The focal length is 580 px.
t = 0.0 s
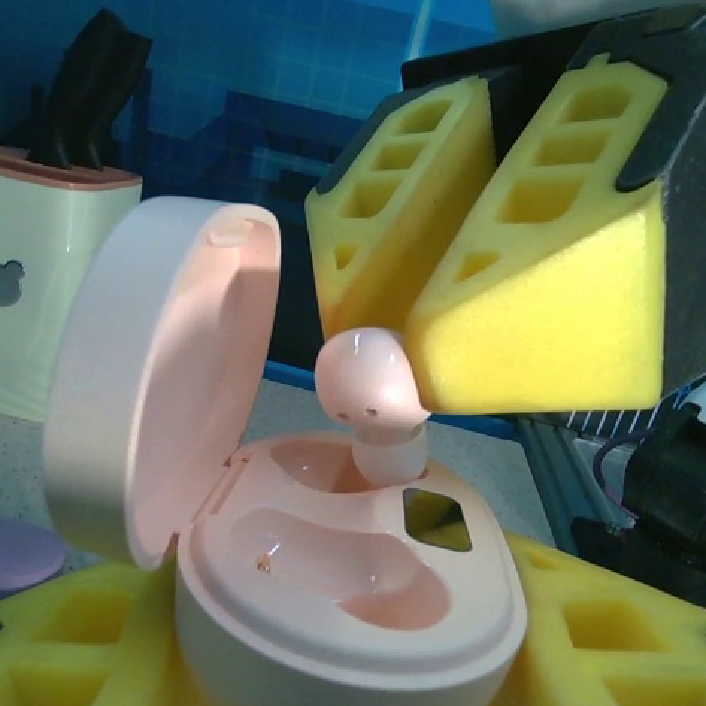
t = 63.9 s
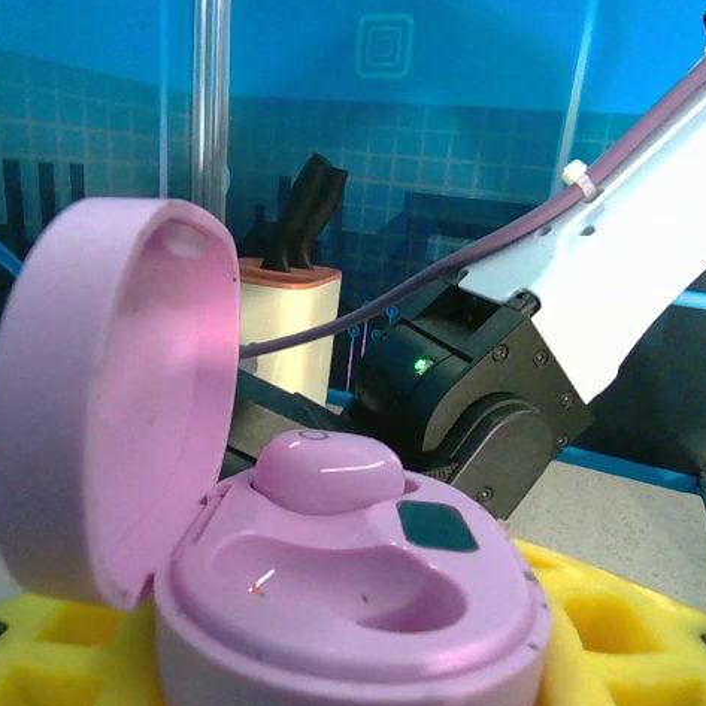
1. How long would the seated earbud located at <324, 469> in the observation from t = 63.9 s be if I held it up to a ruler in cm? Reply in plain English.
The maximum extent of the seated earbud located at <324, 469> in the observation from t = 63.9 s is roughly 2.0 centimetres.
